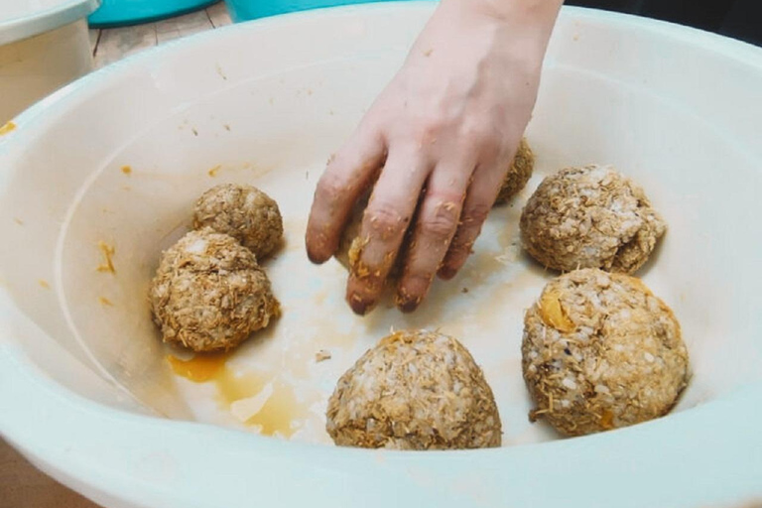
From where this photo was taken, how far away is point x=733, y=114 in inches?
Answer:
Around 21.1 in.
Is the camera closer to point x=229, y=397 than to point x=614, y=103?
Answer:
Yes
Work out how far the cracked food ball at pixel x=414, y=398 is from point x=358, y=180. Give it in inches.
Answer:
I get 4.6 in.
